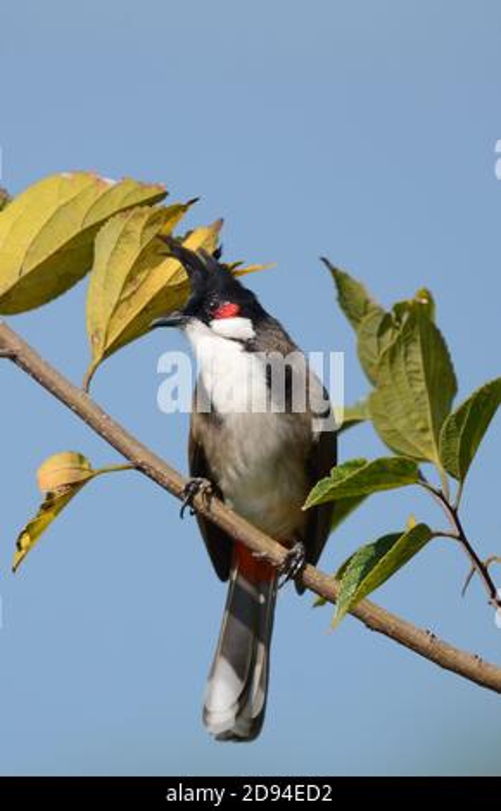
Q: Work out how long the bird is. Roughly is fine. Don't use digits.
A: eighteen centimetres
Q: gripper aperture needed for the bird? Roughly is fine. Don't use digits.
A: five centimetres
